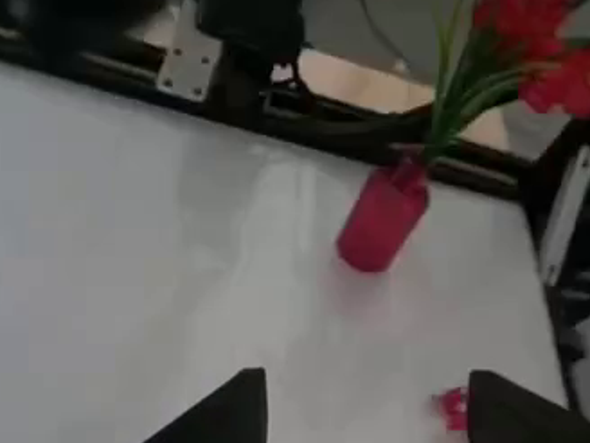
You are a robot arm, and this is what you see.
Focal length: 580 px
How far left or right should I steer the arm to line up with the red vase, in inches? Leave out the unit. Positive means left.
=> -2.0
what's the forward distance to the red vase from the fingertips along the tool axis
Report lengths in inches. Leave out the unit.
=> 16.1
